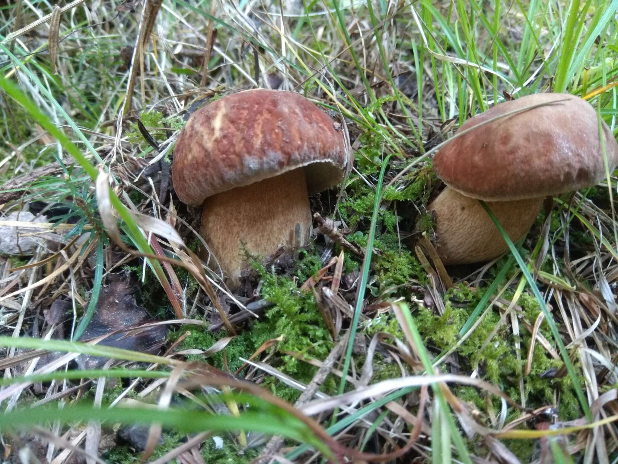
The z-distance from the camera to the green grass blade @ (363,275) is 21 cm.
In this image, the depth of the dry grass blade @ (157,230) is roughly 17 cm.
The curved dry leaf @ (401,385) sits 15 cm from the camera.
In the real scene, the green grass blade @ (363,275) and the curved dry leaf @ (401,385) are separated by 6 cm, point to point.
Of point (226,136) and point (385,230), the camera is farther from point (385,230).
